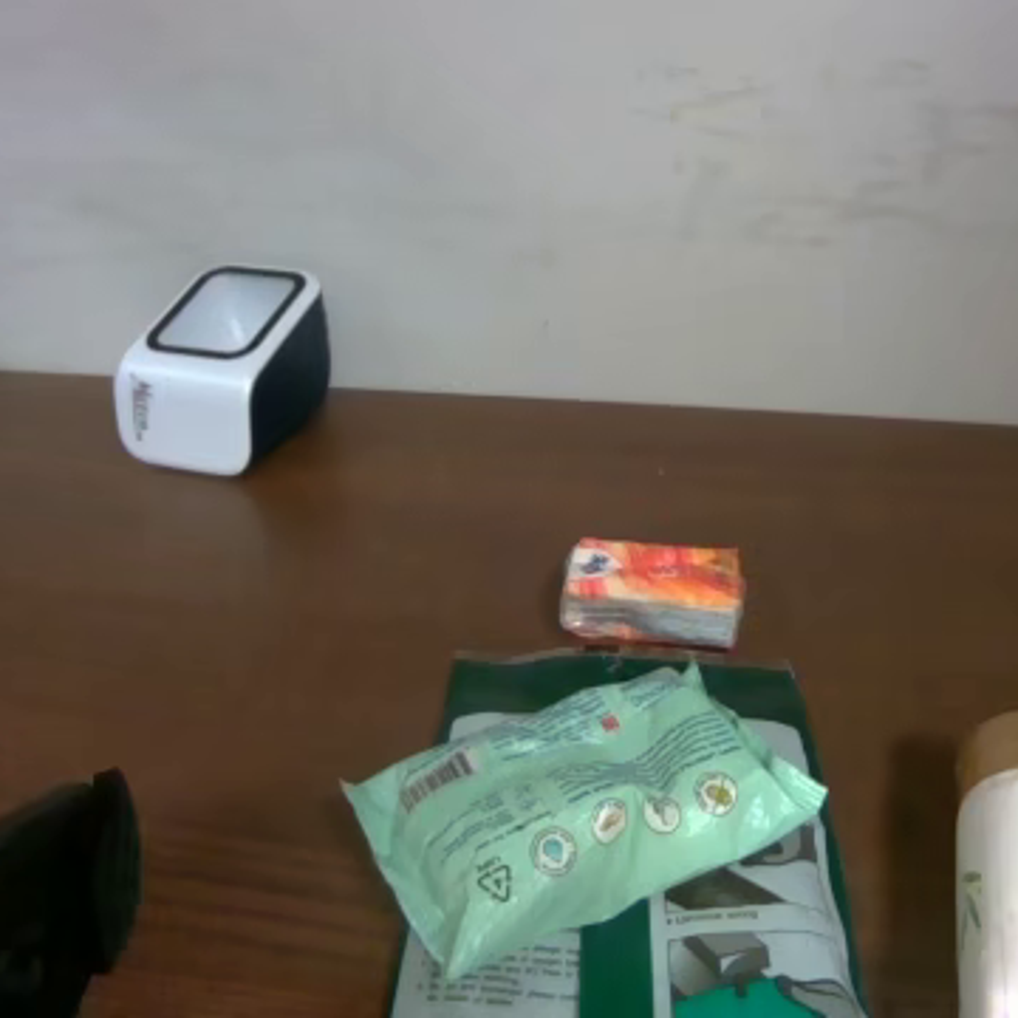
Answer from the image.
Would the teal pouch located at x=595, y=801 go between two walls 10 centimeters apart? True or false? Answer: True
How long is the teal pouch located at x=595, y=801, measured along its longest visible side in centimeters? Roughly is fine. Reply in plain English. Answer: Around 12 centimeters, longest side.
